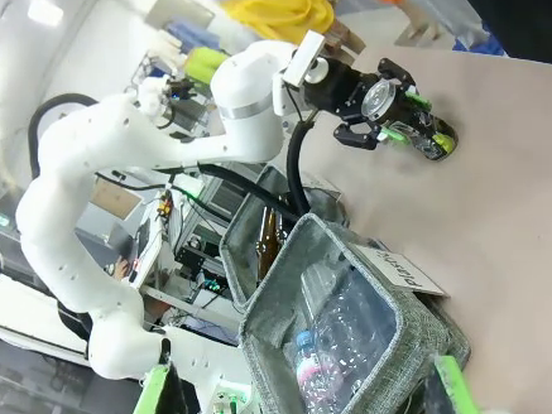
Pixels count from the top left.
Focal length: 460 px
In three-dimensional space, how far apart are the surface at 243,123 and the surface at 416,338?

0.465 meters

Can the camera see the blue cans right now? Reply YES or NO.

NO

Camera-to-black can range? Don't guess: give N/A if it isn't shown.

0.579 meters

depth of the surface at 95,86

5.348 meters

